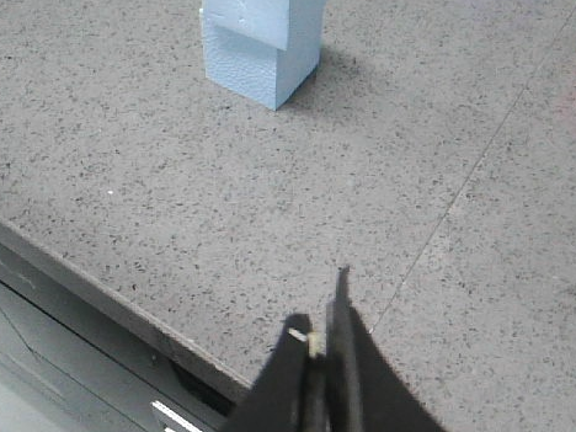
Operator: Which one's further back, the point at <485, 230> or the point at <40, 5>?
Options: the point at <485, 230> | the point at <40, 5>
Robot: the point at <40, 5>
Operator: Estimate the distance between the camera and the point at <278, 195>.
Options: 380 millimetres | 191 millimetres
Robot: 380 millimetres
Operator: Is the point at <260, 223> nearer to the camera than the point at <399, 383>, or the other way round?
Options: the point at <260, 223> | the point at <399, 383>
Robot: the point at <399, 383>
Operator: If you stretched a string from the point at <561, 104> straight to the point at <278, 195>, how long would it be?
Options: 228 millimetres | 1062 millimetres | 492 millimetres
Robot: 228 millimetres
